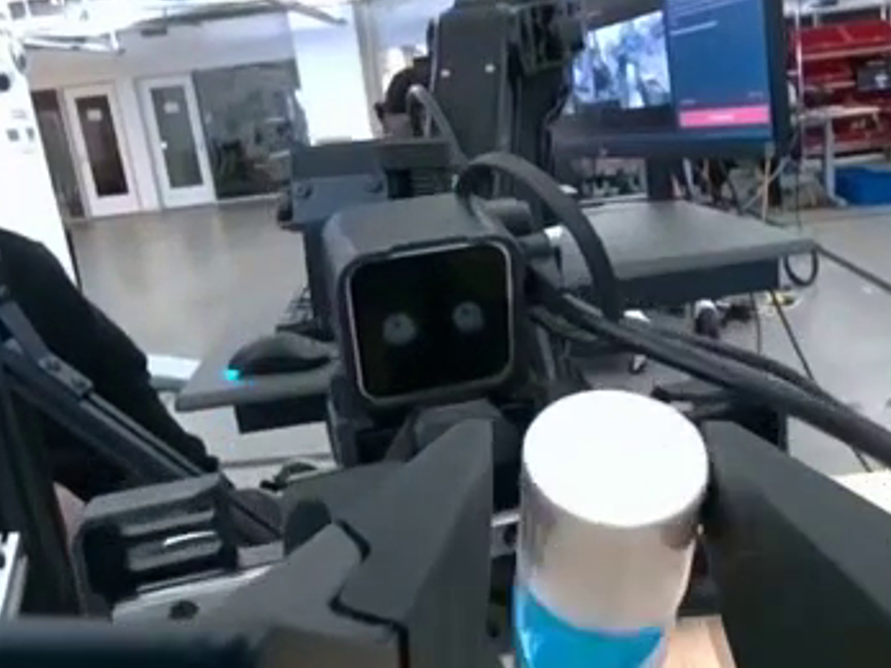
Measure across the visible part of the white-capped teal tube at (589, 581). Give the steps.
Actual size ≈ 2.0 cm
Opposite edges: (516, 577), (683, 587)
Size in pixels = √((683 - 516)² + (587 - 577)²) = 167 px
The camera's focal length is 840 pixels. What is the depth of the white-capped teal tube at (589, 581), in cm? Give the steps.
Depth = focal length × actual size / size in pixels = 840 × 2.0 / 167 = 10.1 cm
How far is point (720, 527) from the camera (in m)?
0.094
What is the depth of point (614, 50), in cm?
103.6
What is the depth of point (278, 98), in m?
5.035
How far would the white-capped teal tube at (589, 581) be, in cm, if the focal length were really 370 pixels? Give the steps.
Depth = focal length × actual size / size in pixels = 370 × 2.0 / 167 = 4.4 cm
